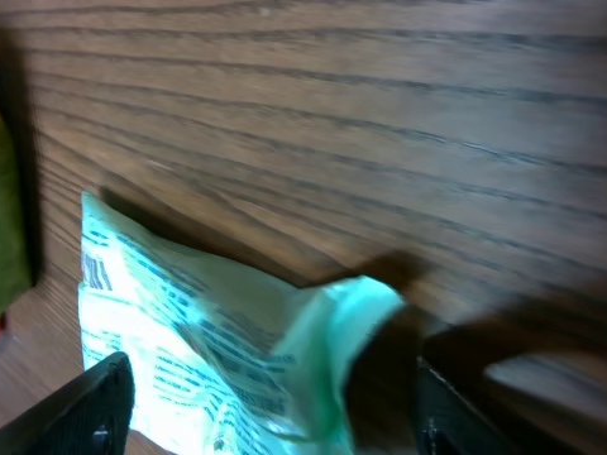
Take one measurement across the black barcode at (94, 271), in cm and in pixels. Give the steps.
True size ≈ 1.2 cm
Edge pixels: (88, 254), (100, 289)
Size in pixels = √((100 - 88)² + (289 - 254)²) = 37 px
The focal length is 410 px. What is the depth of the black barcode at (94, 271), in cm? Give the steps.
Depth = focal length × true size / size in pixels = 410 × 1.2 / 37 = 13.3 cm
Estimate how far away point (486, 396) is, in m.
0.089
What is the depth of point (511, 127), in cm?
7.3
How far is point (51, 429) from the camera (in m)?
0.063
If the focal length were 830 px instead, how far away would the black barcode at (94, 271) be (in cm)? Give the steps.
Depth = focal length × true size / size in pixels = 830 × 1.2 / 37 = 26.9 cm
